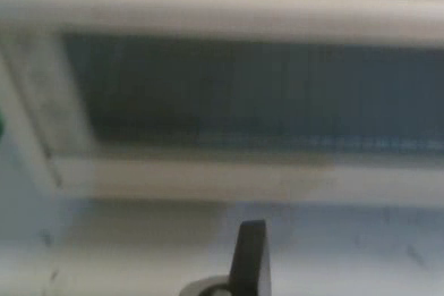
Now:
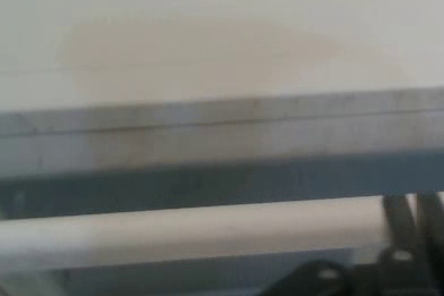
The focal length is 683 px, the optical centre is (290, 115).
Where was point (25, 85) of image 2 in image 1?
out of view
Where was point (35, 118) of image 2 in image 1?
out of view
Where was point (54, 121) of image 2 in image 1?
out of view
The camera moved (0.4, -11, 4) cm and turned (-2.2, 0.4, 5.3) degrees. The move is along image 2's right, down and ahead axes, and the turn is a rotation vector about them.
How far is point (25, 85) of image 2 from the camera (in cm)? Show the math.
In image 1: out of view, so can't triangulate
Depth ≈ 29.5 cm
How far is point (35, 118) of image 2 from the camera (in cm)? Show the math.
In image 1: out of view, so can't triangulate
Depth ≈ 29.3 cm
